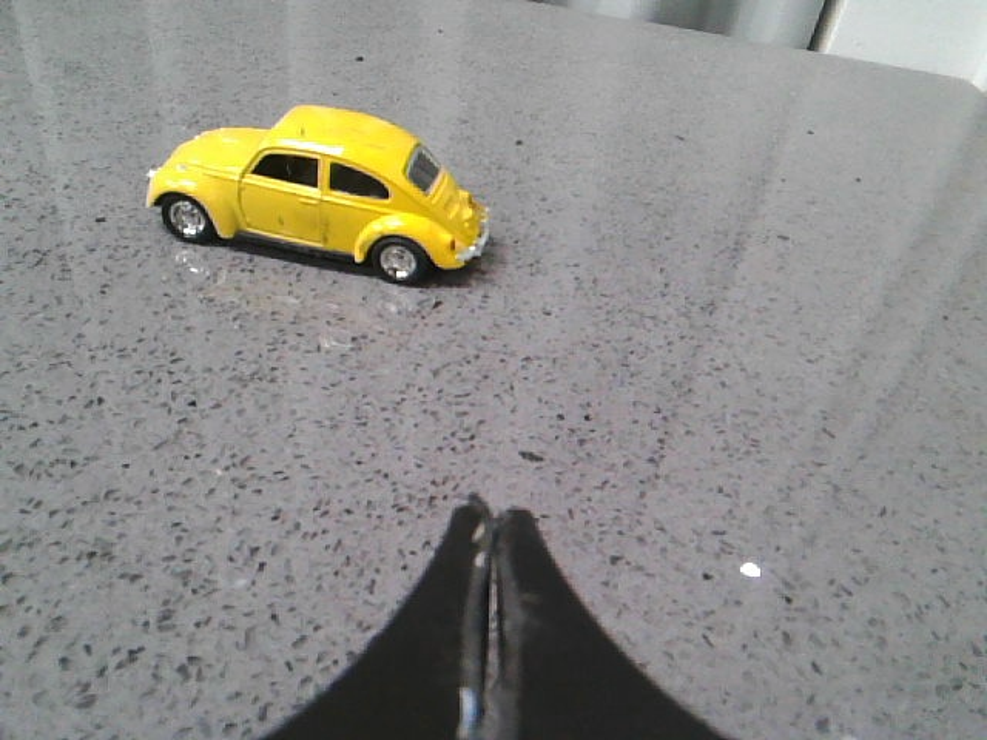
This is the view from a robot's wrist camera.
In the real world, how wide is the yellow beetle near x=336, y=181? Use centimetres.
About 4.6 cm
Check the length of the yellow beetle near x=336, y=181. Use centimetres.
About 10.4 cm
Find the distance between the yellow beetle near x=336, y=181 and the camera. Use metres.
About 0.231 m
